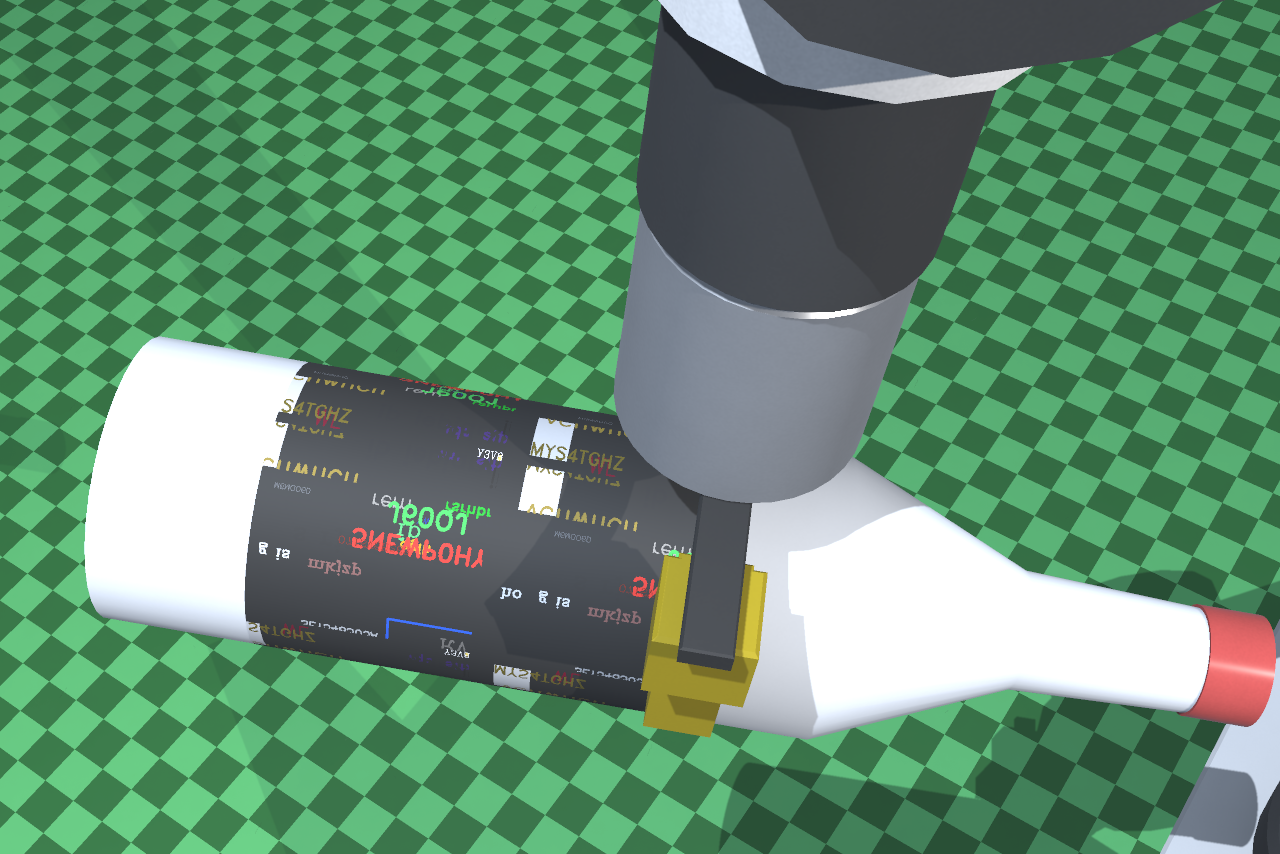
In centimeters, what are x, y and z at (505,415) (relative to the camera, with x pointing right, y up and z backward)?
(-3.4, 0.3, -41.5)

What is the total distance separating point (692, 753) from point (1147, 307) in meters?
0.838

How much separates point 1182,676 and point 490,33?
2.170 metres

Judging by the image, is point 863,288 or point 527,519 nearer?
point 863,288

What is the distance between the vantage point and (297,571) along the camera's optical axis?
398 millimetres

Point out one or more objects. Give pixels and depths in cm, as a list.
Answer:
- bottle (575,557): 39.6 cm

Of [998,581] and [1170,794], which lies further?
[1170,794]

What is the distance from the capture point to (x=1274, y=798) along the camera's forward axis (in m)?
0.726

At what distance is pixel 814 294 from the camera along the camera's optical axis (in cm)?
30.0

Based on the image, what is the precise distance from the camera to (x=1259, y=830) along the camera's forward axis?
0.734 meters

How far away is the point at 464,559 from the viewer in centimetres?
39.6

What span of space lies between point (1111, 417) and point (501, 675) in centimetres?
165.3

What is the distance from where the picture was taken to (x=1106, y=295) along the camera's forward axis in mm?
2070

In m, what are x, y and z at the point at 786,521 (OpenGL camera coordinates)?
(0.036, -0.023, -0.402)

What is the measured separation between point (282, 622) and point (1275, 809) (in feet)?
1.641

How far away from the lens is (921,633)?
15.96 inches

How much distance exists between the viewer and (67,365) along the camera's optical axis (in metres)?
2.095

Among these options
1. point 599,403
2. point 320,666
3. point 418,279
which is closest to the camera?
point 320,666
